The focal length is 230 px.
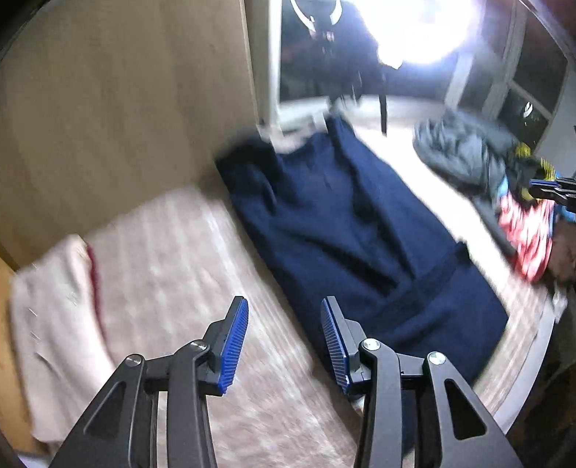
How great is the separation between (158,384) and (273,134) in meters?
0.493

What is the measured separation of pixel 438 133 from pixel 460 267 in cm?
33.9

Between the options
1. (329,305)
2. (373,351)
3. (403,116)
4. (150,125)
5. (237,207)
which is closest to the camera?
(373,351)

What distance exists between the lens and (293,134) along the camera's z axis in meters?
0.473

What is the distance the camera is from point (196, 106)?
264mm

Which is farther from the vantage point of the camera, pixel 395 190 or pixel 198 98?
pixel 395 190

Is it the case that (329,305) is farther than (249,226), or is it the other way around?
(249,226)

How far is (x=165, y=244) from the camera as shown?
1.005ft

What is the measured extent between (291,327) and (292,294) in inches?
1.59

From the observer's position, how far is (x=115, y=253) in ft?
0.935

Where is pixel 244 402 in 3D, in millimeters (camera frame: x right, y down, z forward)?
(-49, 188, 198)

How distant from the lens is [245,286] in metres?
0.281

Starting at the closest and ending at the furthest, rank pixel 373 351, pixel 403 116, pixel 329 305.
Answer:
pixel 373 351, pixel 329 305, pixel 403 116

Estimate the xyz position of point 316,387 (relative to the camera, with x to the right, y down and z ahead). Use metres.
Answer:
(0.033, 0.175, 0.213)

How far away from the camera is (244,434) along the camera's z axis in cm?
17.4

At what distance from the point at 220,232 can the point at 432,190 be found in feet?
1.419

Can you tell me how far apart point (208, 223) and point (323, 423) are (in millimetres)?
318

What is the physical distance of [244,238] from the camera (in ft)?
1.054

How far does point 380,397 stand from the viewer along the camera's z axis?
4.8cm

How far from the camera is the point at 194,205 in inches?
13.77

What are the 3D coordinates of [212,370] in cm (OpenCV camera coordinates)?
(-2.6, 4.7, 6.5)

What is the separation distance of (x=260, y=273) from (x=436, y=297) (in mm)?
254
